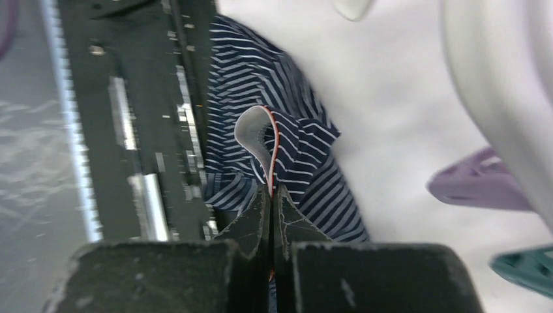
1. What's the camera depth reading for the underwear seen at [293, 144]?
I'd say 173 millimeters.
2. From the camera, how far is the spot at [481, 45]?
That's 48 millimeters.
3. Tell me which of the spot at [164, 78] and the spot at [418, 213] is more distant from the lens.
The spot at [164, 78] is further away.
